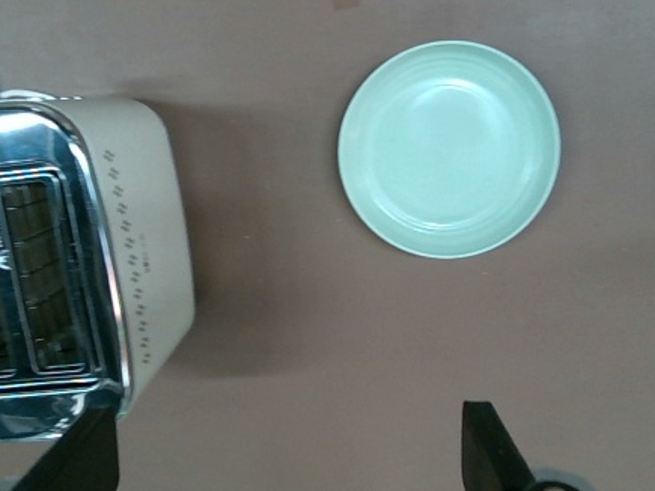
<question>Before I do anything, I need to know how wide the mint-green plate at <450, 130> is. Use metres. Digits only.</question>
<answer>0.200</answer>
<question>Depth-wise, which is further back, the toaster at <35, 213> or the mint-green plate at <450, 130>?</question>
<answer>mint-green plate</answer>
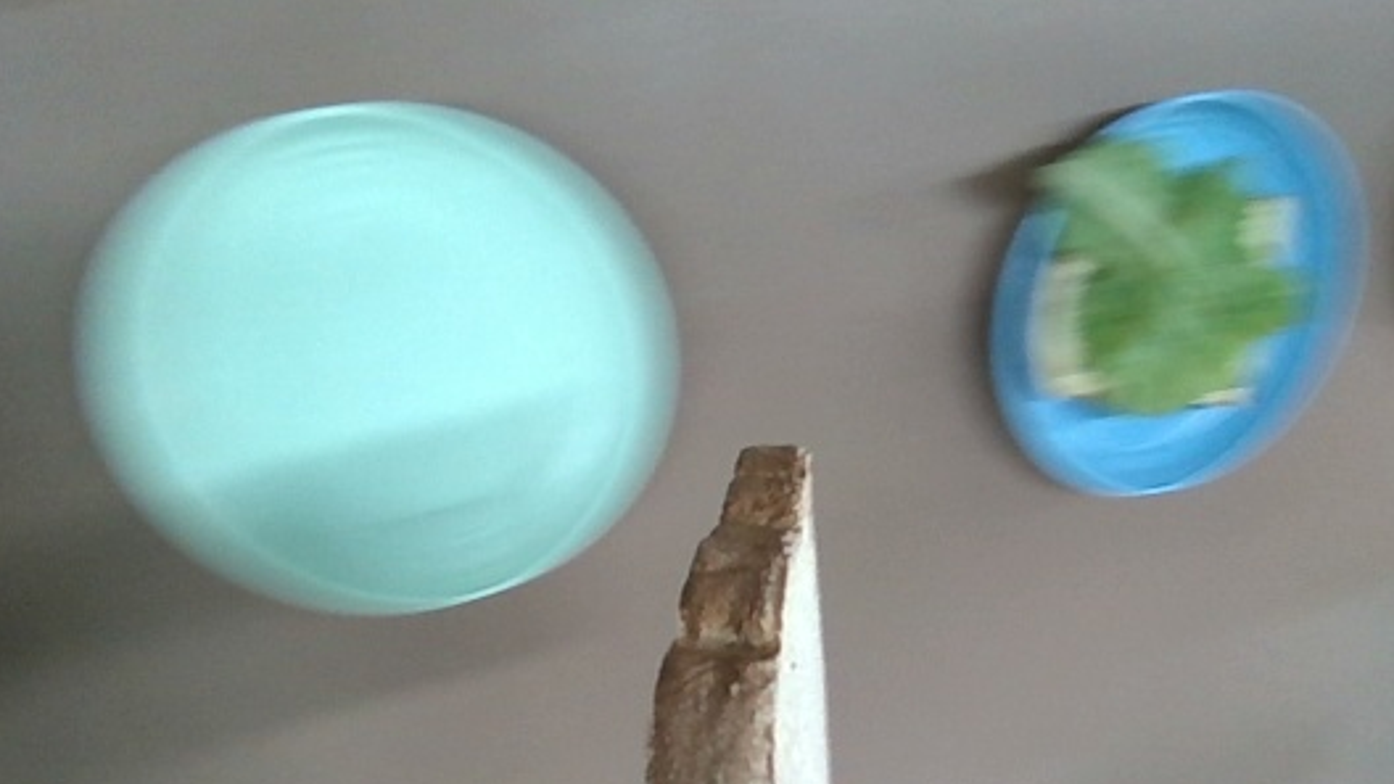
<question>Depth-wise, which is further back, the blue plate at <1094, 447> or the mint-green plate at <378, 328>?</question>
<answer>blue plate</answer>
